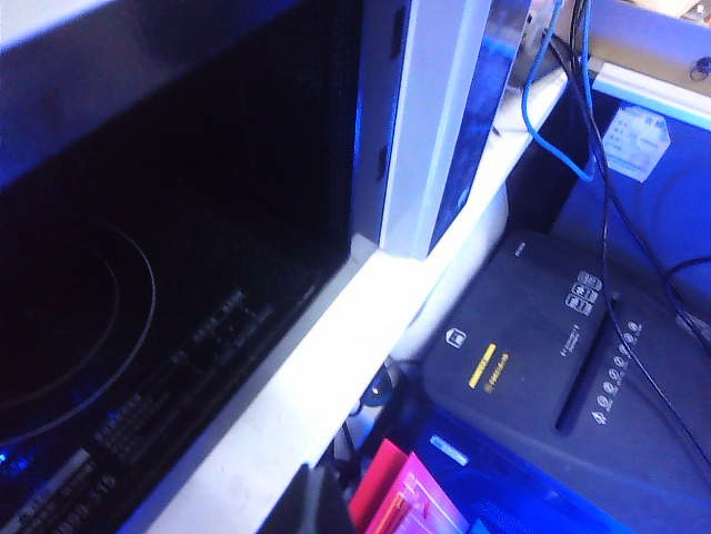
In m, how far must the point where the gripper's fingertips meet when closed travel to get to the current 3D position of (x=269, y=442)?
0.22

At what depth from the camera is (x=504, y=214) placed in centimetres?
78.1

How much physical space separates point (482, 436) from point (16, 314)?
46.9 cm

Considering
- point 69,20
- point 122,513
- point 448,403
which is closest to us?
point 69,20

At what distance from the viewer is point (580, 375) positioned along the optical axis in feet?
2.05

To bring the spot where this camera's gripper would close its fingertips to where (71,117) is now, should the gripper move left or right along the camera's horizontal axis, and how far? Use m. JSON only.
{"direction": "left", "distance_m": 0.056}

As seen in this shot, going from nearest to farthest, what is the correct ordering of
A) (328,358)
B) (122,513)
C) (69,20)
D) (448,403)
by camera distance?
1. (69,20)
2. (122,513)
3. (328,358)
4. (448,403)

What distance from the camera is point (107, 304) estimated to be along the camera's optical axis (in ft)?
1.00

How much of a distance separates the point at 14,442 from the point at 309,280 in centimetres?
17.6

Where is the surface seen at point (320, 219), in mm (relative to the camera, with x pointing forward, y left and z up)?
(318, 28, 31)

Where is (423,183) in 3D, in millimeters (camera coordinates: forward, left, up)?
(316, -37, 53)

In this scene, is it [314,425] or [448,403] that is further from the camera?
[448,403]

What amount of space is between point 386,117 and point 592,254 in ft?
1.86

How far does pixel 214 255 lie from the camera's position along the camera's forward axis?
331 mm

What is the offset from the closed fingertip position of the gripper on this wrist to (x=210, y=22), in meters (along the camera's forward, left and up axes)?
(0.040, 0.032, 0.103)

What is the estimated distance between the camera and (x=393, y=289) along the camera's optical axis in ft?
1.21

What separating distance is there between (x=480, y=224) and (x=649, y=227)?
226 millimetres

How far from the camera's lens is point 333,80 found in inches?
9.29

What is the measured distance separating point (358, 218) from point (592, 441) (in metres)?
0.42

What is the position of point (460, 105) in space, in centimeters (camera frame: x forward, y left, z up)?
(27.5, -5.2, 8.9)

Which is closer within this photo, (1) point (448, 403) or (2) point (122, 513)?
(2) point (122, 513)

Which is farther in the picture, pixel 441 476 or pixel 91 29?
pixel 441 476

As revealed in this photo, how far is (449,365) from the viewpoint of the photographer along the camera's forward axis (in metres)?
0.62

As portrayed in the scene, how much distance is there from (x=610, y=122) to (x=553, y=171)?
11.7 cm

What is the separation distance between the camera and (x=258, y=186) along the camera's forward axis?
12.91 inches

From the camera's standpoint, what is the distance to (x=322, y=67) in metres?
0.23

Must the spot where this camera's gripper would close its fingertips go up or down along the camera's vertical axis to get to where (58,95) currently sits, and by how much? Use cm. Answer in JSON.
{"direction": "up", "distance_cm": 7.5}
